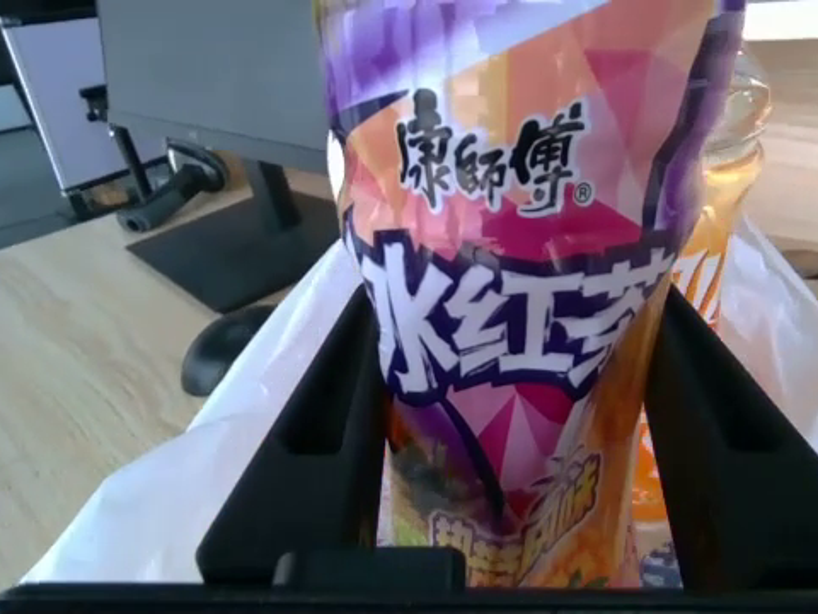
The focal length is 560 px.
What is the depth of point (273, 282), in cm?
46.3
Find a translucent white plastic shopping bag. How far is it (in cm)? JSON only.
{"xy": [132, 536], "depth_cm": 18.6}
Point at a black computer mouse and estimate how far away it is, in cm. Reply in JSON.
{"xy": [215, 348], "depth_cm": 36.0}
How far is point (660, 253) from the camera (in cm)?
8.3
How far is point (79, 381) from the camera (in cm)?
38.8
